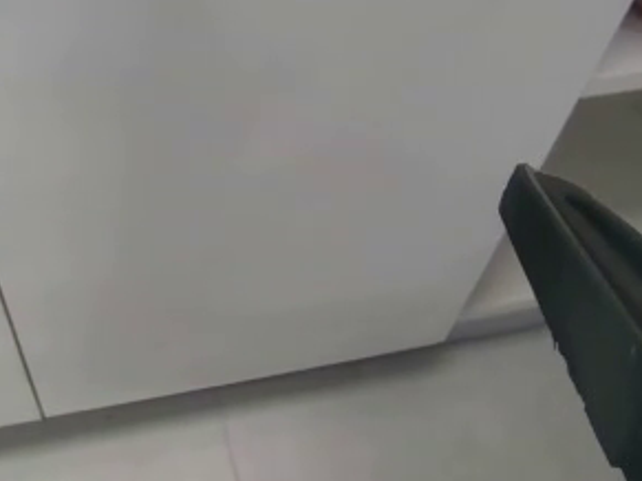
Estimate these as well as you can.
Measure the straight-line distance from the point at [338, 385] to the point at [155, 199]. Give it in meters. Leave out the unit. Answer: 0.427
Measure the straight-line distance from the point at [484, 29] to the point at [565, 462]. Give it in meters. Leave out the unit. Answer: 0.536
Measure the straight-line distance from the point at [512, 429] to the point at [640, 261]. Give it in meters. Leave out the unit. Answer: 0.741
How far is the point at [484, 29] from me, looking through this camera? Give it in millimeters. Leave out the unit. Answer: 415
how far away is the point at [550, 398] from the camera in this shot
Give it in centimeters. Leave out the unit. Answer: 84.0
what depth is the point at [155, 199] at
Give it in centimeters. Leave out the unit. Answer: 42.7
